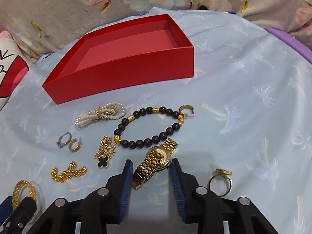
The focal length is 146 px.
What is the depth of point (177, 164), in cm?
10.9
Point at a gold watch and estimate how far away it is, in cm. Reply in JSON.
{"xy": [155, 162], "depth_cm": 12.3}
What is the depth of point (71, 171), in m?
0.138
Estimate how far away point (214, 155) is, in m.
0.125
